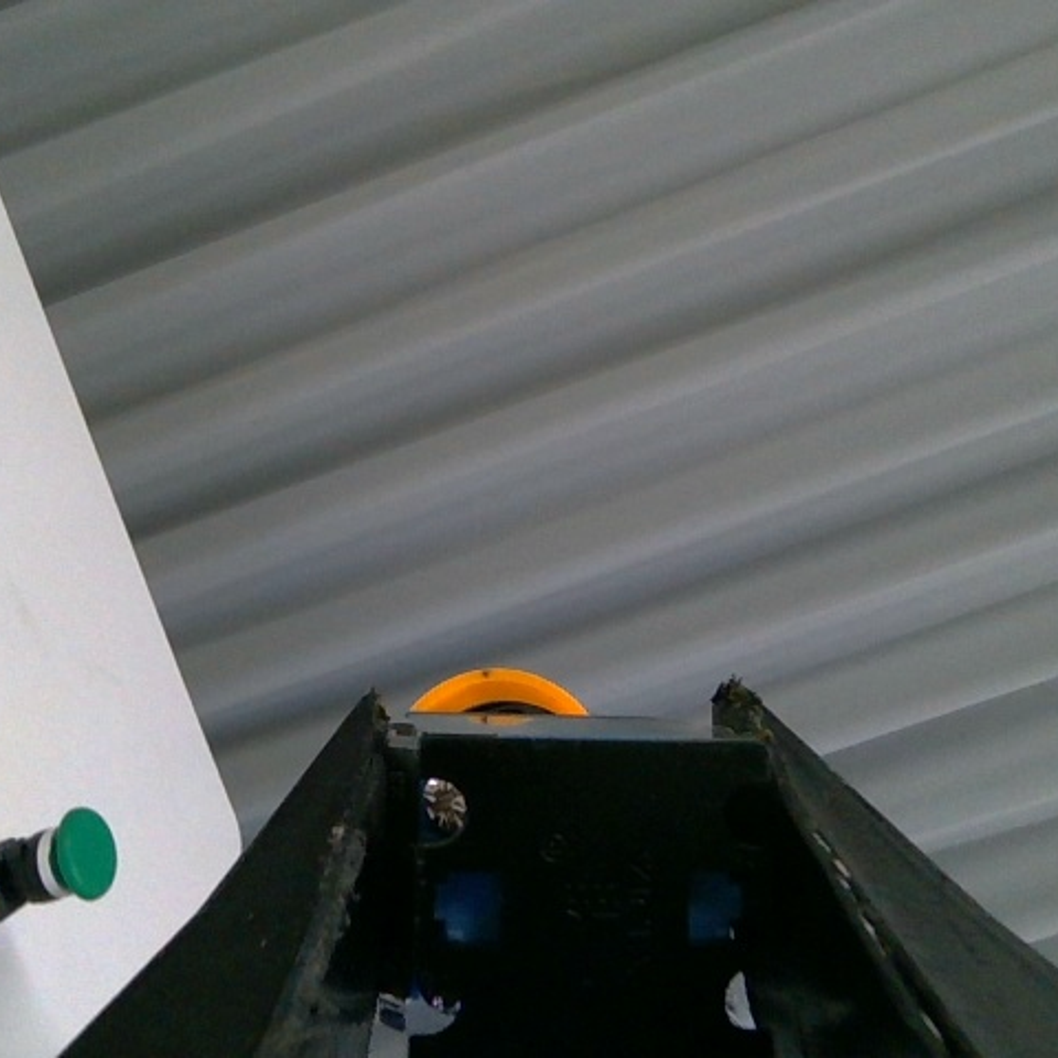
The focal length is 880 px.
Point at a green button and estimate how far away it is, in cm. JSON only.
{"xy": [84, 849], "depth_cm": 36.2}
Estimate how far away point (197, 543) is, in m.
0.890
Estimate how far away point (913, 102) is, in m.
0.870
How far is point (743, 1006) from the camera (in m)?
0.077
